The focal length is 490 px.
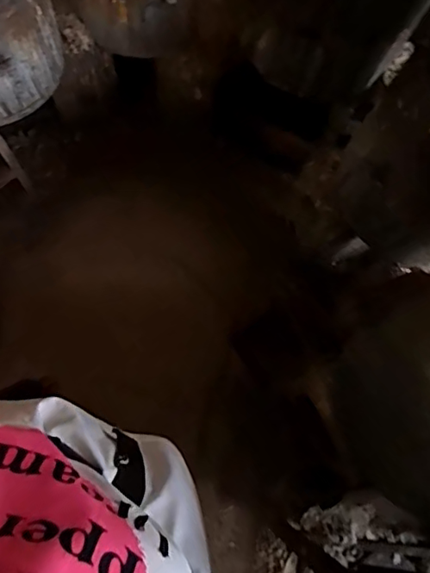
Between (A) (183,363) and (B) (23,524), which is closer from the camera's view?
(B) (23,524)

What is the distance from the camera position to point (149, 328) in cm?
152.1

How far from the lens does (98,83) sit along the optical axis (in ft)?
4.339

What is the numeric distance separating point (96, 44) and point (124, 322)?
809 mm

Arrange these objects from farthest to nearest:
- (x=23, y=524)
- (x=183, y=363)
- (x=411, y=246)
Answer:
(x=183, y=363) > (x=411, y=246) > (x=23, y=524)

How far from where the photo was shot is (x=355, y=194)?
40.71 inches

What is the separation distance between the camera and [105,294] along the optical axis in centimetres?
152.9

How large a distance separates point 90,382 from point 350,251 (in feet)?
2.761

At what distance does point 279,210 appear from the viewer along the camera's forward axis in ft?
4.641

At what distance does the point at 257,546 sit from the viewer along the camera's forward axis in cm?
133.8

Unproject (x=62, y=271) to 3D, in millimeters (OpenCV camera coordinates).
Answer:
(-478, -54, 1514)

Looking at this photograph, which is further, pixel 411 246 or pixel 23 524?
pixel 411 246

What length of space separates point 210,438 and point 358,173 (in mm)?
799

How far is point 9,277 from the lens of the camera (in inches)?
58.58

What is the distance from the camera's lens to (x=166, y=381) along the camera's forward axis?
58.82 inches

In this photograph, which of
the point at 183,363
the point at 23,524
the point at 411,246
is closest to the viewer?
the point at 23,524

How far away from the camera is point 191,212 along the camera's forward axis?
1479 millimetres

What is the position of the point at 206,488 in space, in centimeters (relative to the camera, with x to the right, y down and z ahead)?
(-3.1, 48.9, 135.7)

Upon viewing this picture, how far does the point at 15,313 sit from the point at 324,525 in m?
0.990

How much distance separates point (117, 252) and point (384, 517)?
0.966 meters

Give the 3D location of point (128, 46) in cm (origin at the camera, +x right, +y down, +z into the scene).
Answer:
(-21.6, -60.2, 113.6)

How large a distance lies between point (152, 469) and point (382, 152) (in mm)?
647
